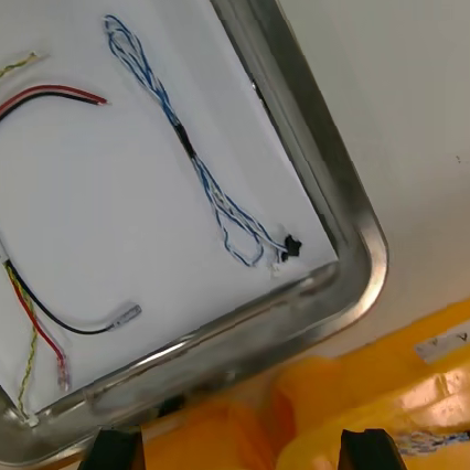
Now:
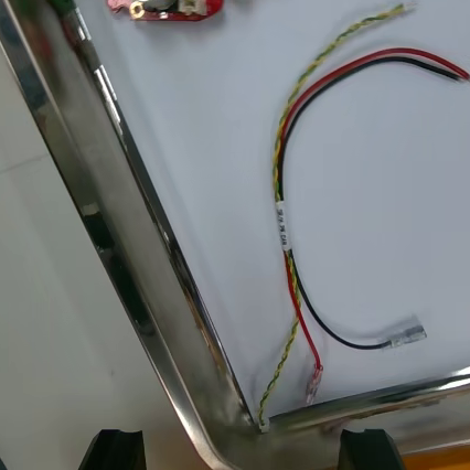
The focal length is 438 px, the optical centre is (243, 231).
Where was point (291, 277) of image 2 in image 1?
[15, 284]
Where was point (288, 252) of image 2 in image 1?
[5, 263]
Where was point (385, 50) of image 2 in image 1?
[35, 87]
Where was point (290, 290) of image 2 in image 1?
[18, 296]
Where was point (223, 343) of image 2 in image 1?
out of view
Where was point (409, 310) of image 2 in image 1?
[123, 294]
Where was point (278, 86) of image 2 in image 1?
out of view
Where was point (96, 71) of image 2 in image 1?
out of view
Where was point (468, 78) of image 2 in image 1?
[106, 102]
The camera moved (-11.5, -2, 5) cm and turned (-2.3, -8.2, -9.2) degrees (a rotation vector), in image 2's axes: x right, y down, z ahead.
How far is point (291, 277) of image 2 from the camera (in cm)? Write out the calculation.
In image 1: (15, 284)
Lens distortion: small
Without the rotation = (15, 284) rotated by (2.3, 8.2, 9.2) degrees = (86, 234)
Shift in x = 86 - 291 = -205 px
Pixels from centre = 86 - 243 = -157 px
Depth = (focal length · move right - pixels from centre · move ahead) / shift = (438 · (-11.5) - (-157) · 5) / (-205) = (-5037 - (-785)) / (-205) = -4252 / (-205) = 20.7 cm
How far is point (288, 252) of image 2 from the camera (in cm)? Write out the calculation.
In image 1: (5, 263)
Lens distortion: small
Without the rotation = (5, 263) rotated by (2.3, 8.2, 9.2) degrees = (80, 213)
Shift in x = 80 - 288 = -208 px
Pixels from centre = 80 - 243 = -163 px
Depth = (focal length · move right - pixels from centre · move ahead) / shift = (438 · (-11.5) - (-163) · 5) / (-208) = (-5037 - (-815)) / (-208) = -4222 / (-208) = 20.3 cm
